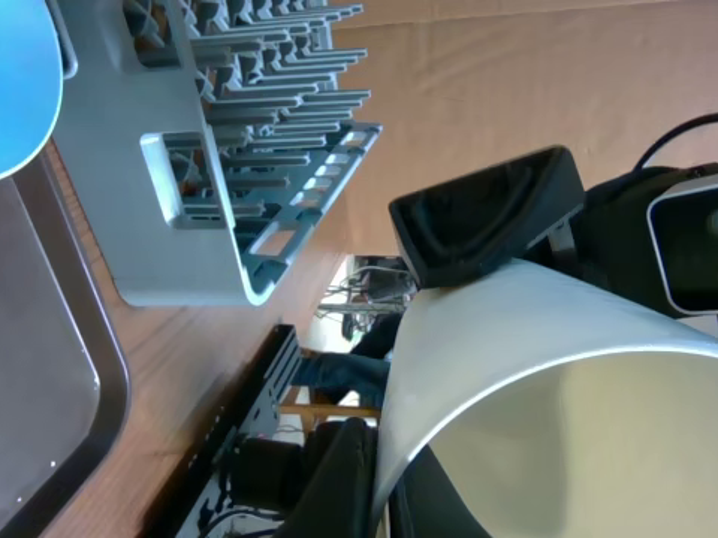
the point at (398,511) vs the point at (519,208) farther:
the point at (519,208)
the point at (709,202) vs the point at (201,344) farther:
the point at (201,344)
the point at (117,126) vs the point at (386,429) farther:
the point at (117,126)
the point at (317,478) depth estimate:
6.9 cm
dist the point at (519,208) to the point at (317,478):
9.2 cm
